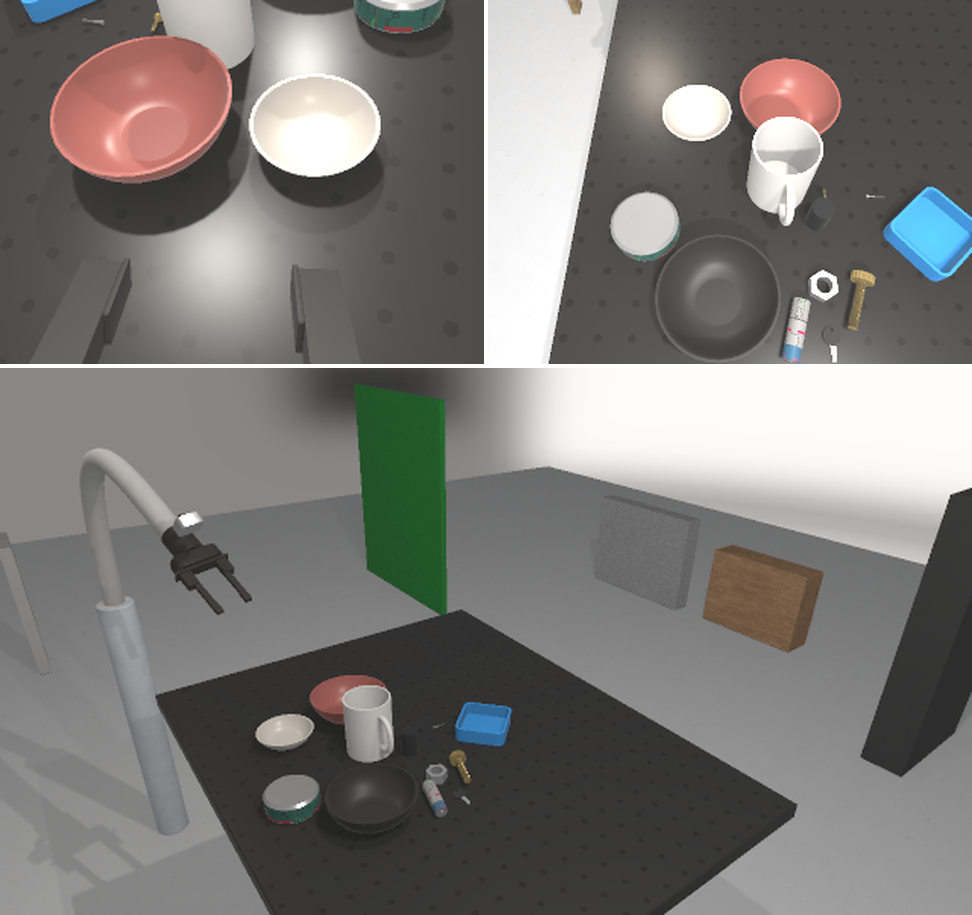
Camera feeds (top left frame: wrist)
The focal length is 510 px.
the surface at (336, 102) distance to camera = 42.5 cm.
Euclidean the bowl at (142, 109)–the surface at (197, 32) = 8.5 cm.
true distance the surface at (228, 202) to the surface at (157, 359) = 11.9 cm.
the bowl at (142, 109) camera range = 45.5 cm.
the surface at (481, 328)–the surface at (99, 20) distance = 44.5 cm.
